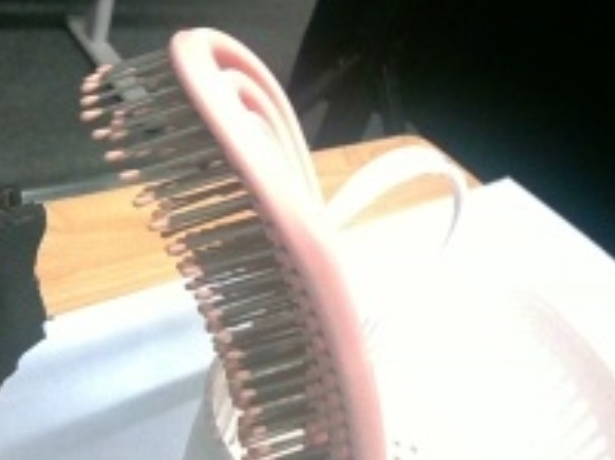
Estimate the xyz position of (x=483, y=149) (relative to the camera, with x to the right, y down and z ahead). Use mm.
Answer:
(366, -169, 1395)

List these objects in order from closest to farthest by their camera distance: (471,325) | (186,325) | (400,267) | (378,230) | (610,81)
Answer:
(400,267)
(471,325)
(186,325)
(378,230)
(610,81)

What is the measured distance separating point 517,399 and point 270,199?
0.218m

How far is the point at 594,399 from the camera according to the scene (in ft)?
0.837

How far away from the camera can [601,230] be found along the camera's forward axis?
1.227 m

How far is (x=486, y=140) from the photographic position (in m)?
1.384

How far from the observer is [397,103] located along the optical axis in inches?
60.21

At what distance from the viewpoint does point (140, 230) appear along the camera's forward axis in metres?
0.393

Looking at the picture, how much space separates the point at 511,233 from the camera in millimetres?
500

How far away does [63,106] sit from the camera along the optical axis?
4.968 feet

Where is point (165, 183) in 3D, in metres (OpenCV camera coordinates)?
(-0.024, -0.008, 0.111)

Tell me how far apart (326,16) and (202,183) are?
137.0 cm

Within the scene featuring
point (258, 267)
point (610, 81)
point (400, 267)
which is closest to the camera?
point (258, 267)

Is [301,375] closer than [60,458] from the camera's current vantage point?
Yes

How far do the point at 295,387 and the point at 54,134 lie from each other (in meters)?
1.437

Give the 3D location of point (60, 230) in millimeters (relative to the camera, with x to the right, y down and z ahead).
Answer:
(-140, 0, 377)

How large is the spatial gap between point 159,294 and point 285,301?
0.783ft

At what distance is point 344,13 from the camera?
1.401m

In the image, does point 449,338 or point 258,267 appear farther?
point 449,338

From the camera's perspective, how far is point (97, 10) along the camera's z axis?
1629 millimetres

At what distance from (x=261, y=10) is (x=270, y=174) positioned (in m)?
2.281

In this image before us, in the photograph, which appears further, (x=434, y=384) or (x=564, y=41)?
(x=564, y=41)

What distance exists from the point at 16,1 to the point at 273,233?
1.962 metres
